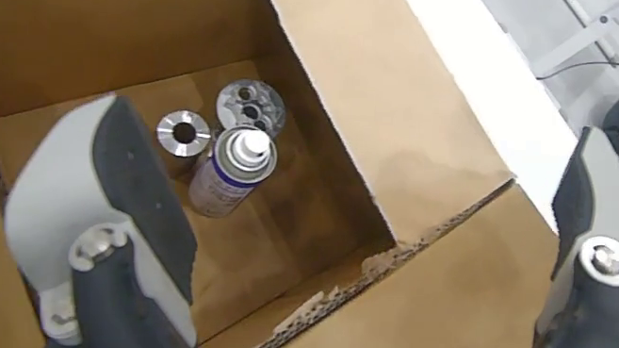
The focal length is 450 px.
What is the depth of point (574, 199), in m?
0.100
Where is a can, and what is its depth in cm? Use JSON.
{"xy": [241, 160], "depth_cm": 30.6}
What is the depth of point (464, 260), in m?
0.293
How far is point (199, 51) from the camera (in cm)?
40.5
